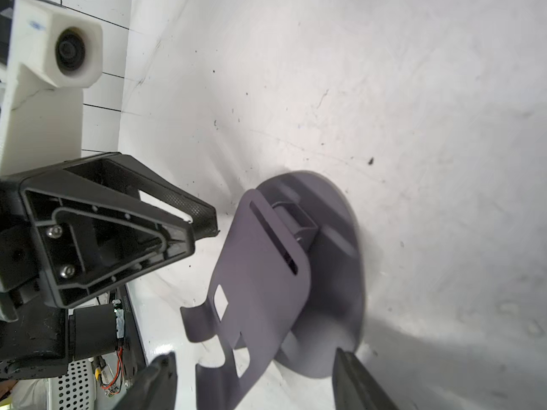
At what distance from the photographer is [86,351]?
1.107 feet

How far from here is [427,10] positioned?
87 millimetres

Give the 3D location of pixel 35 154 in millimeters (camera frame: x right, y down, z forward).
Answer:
(-128, -25, 142)

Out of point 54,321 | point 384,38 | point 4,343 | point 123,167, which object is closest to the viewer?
point 384,38

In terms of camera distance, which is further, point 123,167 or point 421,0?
point 123,167

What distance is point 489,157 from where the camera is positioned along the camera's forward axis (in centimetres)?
7.5

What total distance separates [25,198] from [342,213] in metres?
0.140

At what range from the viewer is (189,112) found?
23.4 centimetres

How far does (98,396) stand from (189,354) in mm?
528

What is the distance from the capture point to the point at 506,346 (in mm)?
72

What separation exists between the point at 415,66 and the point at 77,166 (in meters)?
0.161

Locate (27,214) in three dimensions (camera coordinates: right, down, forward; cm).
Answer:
(-11.6, 0.4, 12.5)

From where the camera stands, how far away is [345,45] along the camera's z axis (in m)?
0.110

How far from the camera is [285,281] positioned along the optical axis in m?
0.107

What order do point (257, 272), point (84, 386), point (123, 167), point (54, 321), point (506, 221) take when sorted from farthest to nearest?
point (84, 386), point (54, 321), point (123, 167), point (257, 272), point (506, 221)

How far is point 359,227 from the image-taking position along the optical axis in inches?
4.10

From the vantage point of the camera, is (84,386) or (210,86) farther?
(84,386)

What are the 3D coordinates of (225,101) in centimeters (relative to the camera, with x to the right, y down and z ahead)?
(-3.2, -6.2, 18.3)

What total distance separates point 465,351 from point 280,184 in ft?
0.286

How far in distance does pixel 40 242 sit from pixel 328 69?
15.1 centimetres

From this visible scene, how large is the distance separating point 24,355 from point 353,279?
14.50 inches

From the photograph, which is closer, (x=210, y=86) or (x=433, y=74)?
(x=433, y=74)

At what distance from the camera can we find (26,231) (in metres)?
0.129
